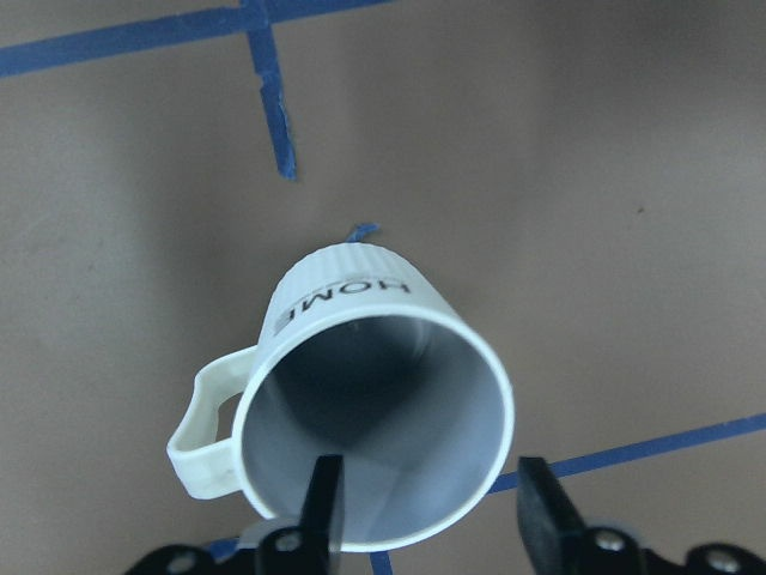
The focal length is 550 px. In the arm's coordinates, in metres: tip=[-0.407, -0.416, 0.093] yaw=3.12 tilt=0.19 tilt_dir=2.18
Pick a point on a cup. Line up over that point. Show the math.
Cup: at (365, 370)
Going straight down, the gripper lands at: (389, 358)
Gap right in the picture: about -0.012 m
Gap up in the picture: about -0.006 m
Picture right, in the arm's axes = (cos(yaw), sin(yaw)) = (cos(3.12), sin(3.12)) = (-1.000, 0.022)
Picture up, in the arm's axes = (-sin(yaw), cos(yaw)) = (-0.022, -1.000)
Move = gap right * picture right + gap up * picture up = -0.012 * (-1.000, 0.022) + (-0.006) * (-0.022, -1.000) = (0.012, 0.006) m
Goal = tip + move = (-0.407, -0.416) + (0.012, 0.006) = (-0.395, -0.410) m
Length of the move = sqrt(0.012^2 + 0.006^2) = 0.013 m
Lined up before the move (within 0.02 m)? 0.013 < 0.02, so yes
